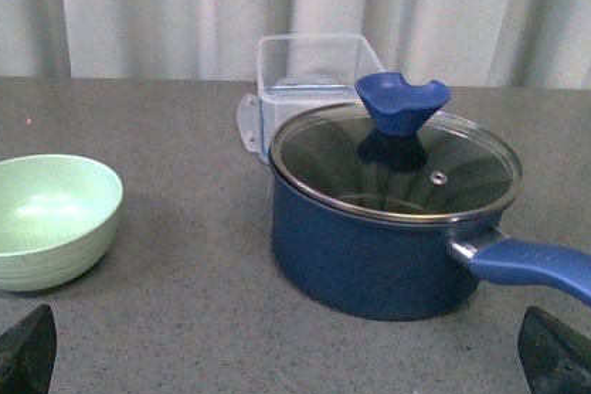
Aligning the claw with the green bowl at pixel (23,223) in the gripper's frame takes 17 cm to the left and 17 cm down.
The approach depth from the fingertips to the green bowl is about 30 cm.
